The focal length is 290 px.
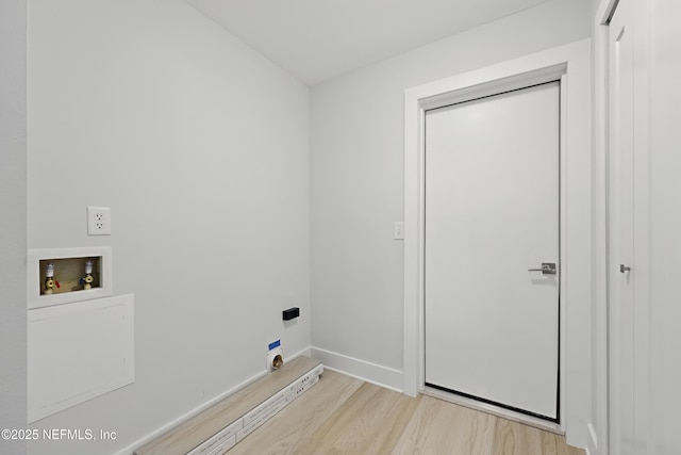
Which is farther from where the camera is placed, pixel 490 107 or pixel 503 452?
pixel 490 107

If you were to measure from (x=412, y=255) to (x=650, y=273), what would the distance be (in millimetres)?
1197

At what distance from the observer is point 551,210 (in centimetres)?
164

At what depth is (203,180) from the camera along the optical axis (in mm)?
1688

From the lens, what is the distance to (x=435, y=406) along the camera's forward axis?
1.84m

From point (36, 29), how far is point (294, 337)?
2.21 meters

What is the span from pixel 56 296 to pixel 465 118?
2.33 m

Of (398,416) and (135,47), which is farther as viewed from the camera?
(398,416)

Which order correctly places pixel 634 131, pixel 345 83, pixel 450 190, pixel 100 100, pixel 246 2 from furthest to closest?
pixel 345 83 > pixel 450 190 > pixel 246 2 > pixel 100 100 > pixel 634 131

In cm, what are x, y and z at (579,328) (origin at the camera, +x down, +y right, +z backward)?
(52, 123, -147)

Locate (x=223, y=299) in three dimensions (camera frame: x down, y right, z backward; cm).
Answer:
(45, -73, -180)

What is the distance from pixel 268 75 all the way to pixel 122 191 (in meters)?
1.32

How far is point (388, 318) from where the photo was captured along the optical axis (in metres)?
2.10

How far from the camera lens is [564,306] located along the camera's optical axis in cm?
154

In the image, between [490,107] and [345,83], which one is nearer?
[490,107]

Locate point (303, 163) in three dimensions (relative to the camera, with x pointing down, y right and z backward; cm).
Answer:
(-54, -31, -244)

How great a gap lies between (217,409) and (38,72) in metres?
1.81

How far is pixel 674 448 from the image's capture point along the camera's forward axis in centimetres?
74

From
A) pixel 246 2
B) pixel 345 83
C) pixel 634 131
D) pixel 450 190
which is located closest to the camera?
pixel 634 131

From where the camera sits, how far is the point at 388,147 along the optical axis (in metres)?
2.08

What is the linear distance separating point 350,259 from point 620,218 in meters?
1.56

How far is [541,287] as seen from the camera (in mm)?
1671

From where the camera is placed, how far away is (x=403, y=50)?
201 cm
